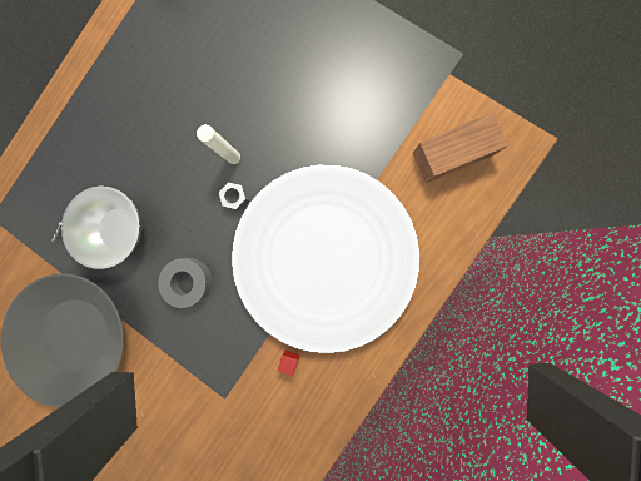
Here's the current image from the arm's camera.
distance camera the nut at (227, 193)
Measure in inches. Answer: 15.6
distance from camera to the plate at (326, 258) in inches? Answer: 15.3
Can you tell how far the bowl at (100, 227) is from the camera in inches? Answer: 16.3
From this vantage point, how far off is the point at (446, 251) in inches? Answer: 15.1
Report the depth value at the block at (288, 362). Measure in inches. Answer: 14.7
